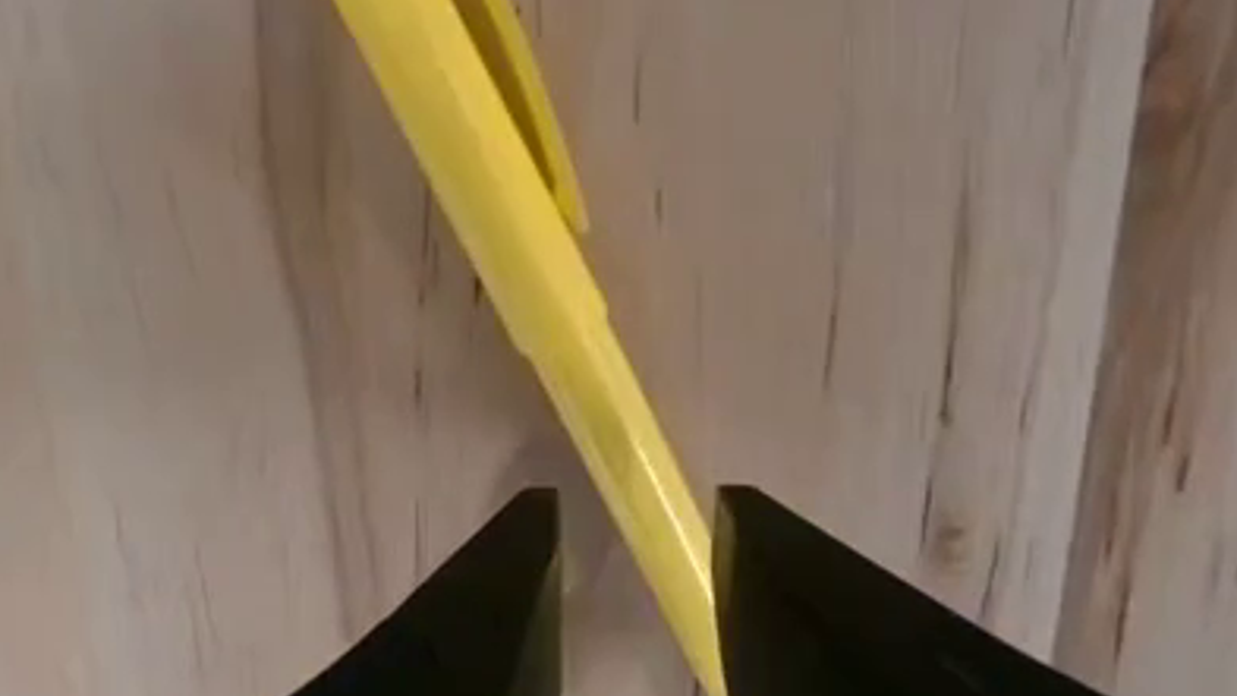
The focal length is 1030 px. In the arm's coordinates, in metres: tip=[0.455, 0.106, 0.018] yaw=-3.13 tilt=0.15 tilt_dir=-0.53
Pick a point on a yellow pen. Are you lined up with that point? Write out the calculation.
Yellow pen: pixel (470, 133)
Where the gripper would land: (654, 481)
Error right in the image ≈ -0.021 m
Error up in the image ≈ 0.040 m
Image right, in the arm's axes = (cos(yaw), sin(yaw)) = (cos(-3.13), sin(-3.13)) = (-1.000, -0.012)
Image up, in the arm's axes = (-sin(yaw), cos(yaw)) = (0.012, -1.000)
Move = error right * image right + error up * image up = -0.021 * (-1.000, -0.012) + 0.040 * (0.012, -1.000) = (0.021, -0.040) m
Goal = tip + move = (0.455, 0.106) + (0.021, -0.040) = (0.476, 0.066) m
Distance to move = sqrt(0.021^2 + (-0.040)^2) = 0.045 m
Lined up (within 0.02 m)? 0.045 >= 0.02, so no
